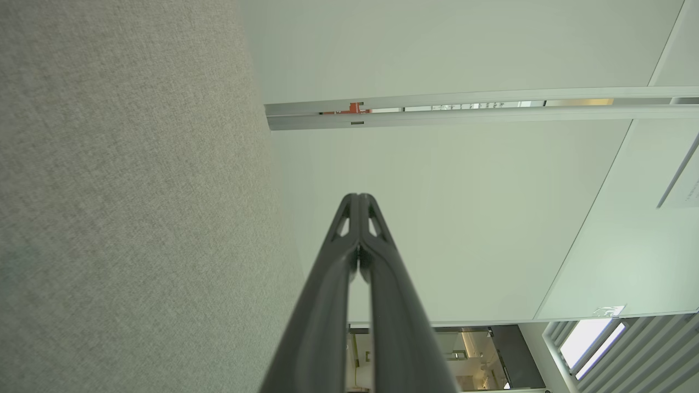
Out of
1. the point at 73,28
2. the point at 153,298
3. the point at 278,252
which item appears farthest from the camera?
the point at 278,252

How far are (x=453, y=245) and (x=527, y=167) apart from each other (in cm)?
35.6

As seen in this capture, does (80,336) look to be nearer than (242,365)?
Yes

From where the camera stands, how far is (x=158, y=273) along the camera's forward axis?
183mm

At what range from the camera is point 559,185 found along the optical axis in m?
0.780

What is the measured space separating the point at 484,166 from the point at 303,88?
0.552 metres

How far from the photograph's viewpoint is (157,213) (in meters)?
0.182

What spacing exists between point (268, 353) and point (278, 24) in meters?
0.656

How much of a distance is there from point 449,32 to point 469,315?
1.156 meters

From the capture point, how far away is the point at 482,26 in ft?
1.852

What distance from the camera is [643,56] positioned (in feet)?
1.825

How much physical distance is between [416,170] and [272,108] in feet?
1.468

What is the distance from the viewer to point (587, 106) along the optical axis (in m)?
0.634

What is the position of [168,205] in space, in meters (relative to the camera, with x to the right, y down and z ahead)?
(-0.131, 0.006, 0.192)

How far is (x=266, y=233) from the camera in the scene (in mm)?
362

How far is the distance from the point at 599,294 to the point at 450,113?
1.022m

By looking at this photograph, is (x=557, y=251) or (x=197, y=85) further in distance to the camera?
(x=557, y=251)

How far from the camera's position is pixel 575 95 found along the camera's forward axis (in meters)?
0.625

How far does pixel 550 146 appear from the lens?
712 mm

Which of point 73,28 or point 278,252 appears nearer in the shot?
point 73,28

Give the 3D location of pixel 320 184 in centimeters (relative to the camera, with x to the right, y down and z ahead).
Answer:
(-9.0, -4.1, 84.3)

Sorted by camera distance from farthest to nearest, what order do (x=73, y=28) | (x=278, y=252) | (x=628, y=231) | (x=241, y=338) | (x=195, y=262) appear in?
(x=628, y=231), (x=278, y=252), (x=241, y=338), (x=195, y=262), (x=73, y=28)

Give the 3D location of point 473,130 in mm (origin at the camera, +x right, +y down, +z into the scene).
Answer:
(337, -178, 707)
